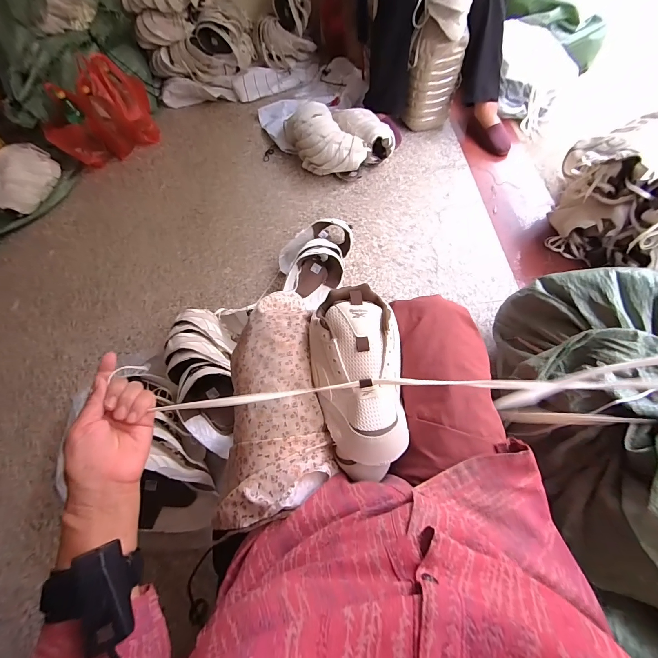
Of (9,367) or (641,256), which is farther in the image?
(9,367)

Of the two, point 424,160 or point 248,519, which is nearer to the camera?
point 248,519

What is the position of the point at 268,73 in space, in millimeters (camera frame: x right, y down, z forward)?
(-279, -1175, 1470)

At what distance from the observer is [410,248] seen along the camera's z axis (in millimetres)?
1023

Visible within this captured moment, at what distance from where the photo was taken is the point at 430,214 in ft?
3.545

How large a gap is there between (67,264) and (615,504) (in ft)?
5.103

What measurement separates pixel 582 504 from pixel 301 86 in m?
1.757

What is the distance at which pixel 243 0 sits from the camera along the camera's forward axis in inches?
57.96

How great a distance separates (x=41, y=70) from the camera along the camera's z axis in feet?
3.905

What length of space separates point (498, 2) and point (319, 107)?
60.5 centimetres

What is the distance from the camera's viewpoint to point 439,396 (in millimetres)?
396

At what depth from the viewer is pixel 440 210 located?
42.80 inches

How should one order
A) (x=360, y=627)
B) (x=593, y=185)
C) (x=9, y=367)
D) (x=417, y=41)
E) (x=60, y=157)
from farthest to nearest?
1. (x=60, y=157)
2. (x=417, y=41)
3. (x=9, y=367)
4. (x=593, y=185)
5. (x=360, y=627)

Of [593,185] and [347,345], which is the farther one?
[593,185]

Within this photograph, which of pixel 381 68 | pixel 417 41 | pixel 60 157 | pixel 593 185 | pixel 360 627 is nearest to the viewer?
pixel 360 627

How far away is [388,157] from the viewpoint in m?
1.198

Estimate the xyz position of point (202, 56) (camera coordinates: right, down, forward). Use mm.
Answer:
(-565, -1216, 1423)

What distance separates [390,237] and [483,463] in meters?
0.832

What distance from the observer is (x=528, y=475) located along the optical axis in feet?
1.179

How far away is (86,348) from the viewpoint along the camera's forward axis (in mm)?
954

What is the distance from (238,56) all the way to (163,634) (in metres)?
1.924

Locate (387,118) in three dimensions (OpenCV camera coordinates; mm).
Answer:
(221, -789, 1199)

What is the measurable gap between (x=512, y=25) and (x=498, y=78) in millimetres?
401
